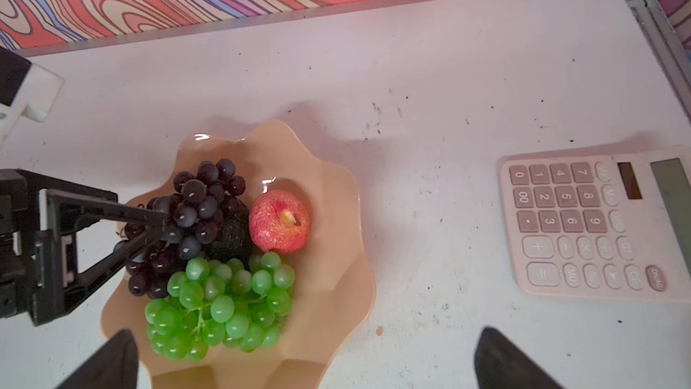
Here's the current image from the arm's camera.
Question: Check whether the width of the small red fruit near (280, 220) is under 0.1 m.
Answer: Yes.

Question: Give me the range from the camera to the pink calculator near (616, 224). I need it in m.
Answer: It's about 0.322 m away.

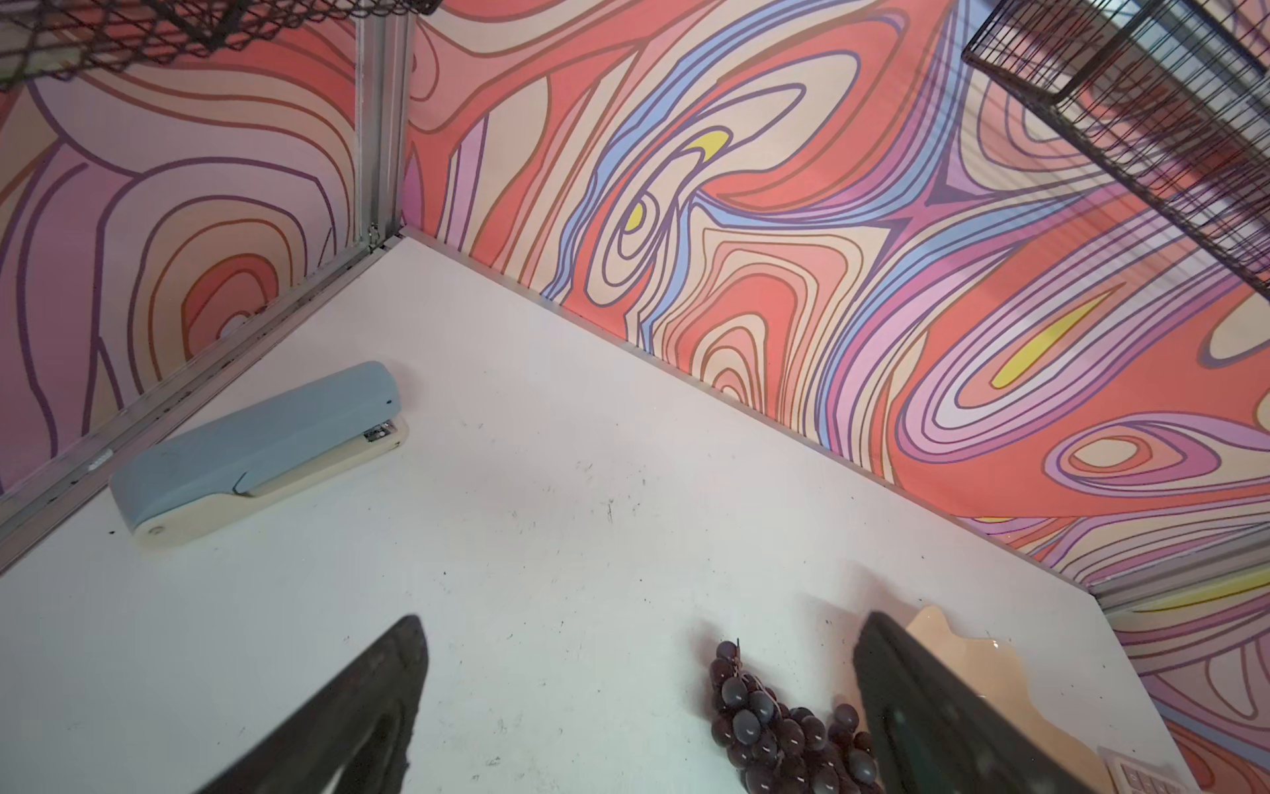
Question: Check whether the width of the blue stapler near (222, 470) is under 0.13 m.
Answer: Yes.

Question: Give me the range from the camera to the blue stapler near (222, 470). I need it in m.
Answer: It's about 0.251 m away.

